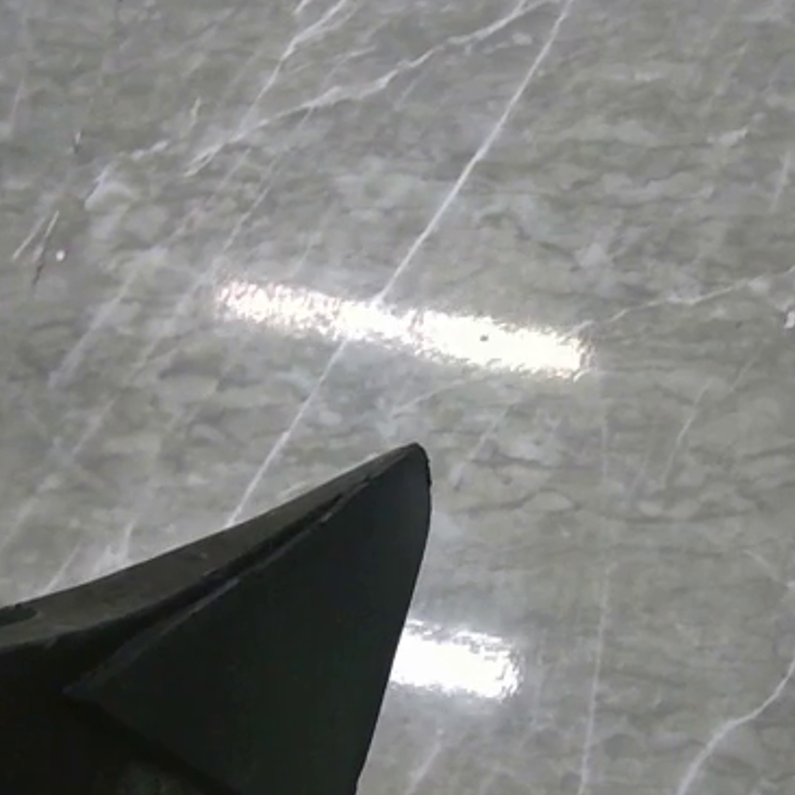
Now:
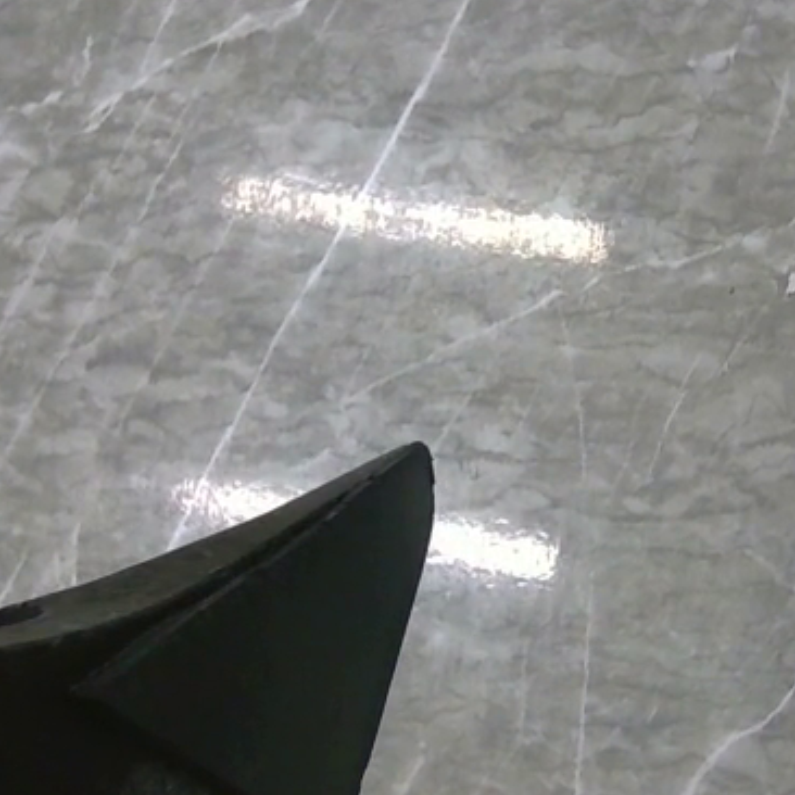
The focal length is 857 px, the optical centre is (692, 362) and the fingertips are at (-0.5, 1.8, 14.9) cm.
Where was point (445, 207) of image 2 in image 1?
[495, 248]
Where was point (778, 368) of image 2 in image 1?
[777, 391]
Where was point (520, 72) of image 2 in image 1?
[565, 141]
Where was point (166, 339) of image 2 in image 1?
[235, 354]
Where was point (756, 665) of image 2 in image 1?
[753, 656]
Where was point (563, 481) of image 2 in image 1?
[585, 485]
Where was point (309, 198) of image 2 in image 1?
[376, 237]
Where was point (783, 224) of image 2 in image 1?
[783, 271]
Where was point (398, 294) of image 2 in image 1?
[449, 320]
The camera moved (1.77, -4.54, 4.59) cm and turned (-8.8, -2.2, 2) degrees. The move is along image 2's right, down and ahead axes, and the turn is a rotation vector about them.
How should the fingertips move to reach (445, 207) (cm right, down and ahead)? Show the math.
In image 1: (495, 248)
Lens distortion: small
Corrected for the turn = (495, 248) rotated by (8.8, 2.2, -2) degrees = (517, 118)
Disparity in y = 118 - 207 = -89 px
Pixels from centre = 118 - 362 = -244 px
Depth = (focal length · move down - pixels from centre · move ahead) / disparity = (857 · (-4.54) - (-244) · 4.59) / (-89) = (-3890.78 - (-1119.96)) / (-89) = -2770.82 / (-89) = 31.1 cm
Right of the camera = (x - centre x) · depth / focal length = (445 - 692) · 31.1 / 857 = -9.0 cm
Down from the camera = (y - centre y) · depth / focal length = (207 - 362) · 31.1 / 857 = -5.6 cm
Offset = (right, down, depth) - fingertips = (-9.0, -5.6, 31.1) - (-0.5, 1.8, 14.9) = (-8.5, -7.4, 16.2) cm
Between the fingers? no
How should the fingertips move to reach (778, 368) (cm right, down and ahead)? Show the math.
In image 1: (777, 391)
Lens distortion: small
Corrected for the turn = (777, 391) rotated by (8.8, 2.2, -2) degrees = (810, 255)
Disparity in y = 255 - 368 = -113 px
Pixels from centre = 255 - 362 = -107 px
Depth = (focal length · move down - pixels from centre · move ahead) / disparity = (857 · (-4.54) - (-107) · 4.59) / (-113) = (-3890.78 - (-491.13)) / (-113) = -3399.65 / (-113) = 30.1 cm
Right of the camera = (x - centre x) · depth / focal length = (778 - 692) · 30.1 / 857 = 3.0 cm
Down from the camera = (y - centre y) · depth / focal length = (368 - 362) · 30.1 / 857 = 0.2 cm
Offset = (right, down, depth) - fingertips = (3.0, 0.2, 30.1) - (-0.5, 1.8, 14.9) = (3.5, -1.6, 15.2) cm
Between the fingers? no
